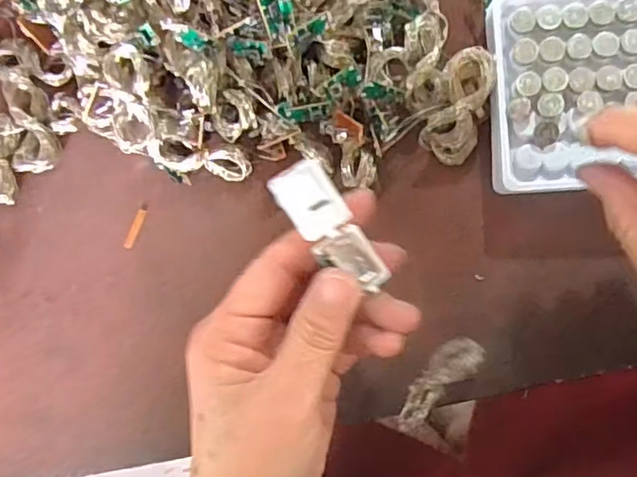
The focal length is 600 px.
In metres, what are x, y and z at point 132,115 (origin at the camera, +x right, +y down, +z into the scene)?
(-0.093, -0.062, 0.311)

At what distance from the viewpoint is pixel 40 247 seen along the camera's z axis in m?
0.347

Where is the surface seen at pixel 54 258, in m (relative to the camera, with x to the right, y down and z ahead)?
(-0.147, 0.012, 0.346)

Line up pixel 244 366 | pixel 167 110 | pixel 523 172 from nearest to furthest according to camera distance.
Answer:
pixel 244 366 → pixel 523 172 → pixel 167 110

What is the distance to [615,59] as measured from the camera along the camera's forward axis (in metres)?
0.269

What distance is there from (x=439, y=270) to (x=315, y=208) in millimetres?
95

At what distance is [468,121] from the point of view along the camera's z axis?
0.933 ft

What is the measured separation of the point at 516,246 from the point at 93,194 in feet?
0.758

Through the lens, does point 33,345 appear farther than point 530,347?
Yes

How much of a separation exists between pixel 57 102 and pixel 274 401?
0.220 meters

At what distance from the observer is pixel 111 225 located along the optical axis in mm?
337

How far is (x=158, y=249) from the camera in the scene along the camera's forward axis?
32.9 cm

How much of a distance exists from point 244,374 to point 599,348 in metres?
0.170

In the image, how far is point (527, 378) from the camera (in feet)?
0.939

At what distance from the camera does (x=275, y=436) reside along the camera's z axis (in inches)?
8.58

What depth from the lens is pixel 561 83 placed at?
268 mm

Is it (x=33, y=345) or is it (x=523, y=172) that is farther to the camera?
(x=33, y=345)

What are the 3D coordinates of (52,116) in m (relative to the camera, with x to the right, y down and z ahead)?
(-0.147, -0.067, 0.344)

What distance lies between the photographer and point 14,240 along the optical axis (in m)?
0.346

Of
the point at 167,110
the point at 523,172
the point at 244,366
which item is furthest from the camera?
the point at 167,110

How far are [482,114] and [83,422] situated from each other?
265 millimetres

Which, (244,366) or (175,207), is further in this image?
(175,207)
